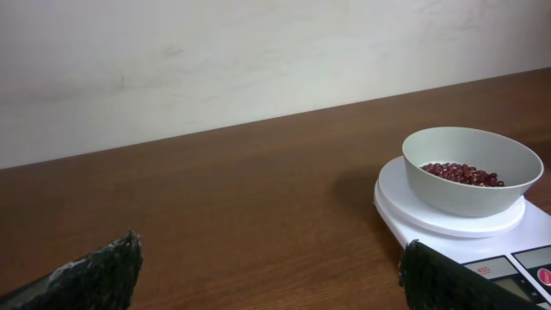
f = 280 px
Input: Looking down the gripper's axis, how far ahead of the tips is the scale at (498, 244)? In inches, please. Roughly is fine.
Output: Roughly 5 inches ahead of the tips.
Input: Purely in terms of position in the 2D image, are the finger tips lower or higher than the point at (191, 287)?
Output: In the 2D image, the finger tips appear higher than the point at (191, 287).
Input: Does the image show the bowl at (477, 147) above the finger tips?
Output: Yes.
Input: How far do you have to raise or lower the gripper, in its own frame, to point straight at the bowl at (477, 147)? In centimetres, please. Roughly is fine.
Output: The gripper's vertical error to the bowl at (477, 147), expressed in its own frame, is 6 centimetres down.
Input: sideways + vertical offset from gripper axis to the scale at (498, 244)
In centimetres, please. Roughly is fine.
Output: Move 21 centimetres to the right and 12 centimetres down.
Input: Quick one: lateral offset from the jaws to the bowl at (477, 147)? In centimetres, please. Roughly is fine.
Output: Probably 23 centimetres to the right.
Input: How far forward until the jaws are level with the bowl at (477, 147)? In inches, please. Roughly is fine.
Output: 9 inches ahead.
